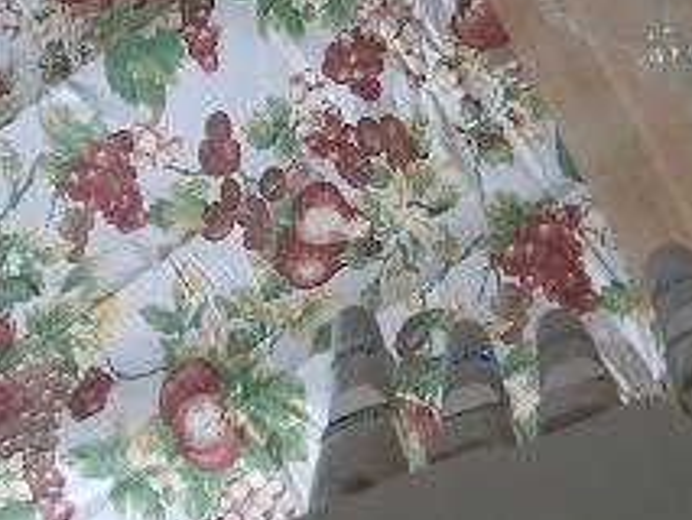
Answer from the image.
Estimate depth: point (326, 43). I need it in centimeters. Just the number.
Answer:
65.9
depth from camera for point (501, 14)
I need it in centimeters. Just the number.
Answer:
62.4
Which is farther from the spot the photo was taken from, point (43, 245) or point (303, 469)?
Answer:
point (43, 245)
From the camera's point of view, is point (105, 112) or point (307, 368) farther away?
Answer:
point (105, 112)
